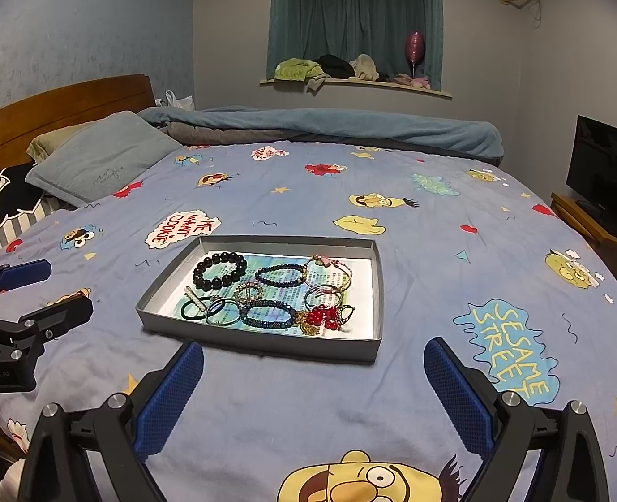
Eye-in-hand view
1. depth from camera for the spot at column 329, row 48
87.7 inches.
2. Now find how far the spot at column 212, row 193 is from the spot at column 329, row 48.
97.6 inches.
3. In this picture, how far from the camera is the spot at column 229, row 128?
47.1 inches.
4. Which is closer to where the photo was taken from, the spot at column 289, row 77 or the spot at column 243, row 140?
The spot at column 243, row 140.
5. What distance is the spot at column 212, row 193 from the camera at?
27.6 inches.
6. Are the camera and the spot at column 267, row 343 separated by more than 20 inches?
Nope.
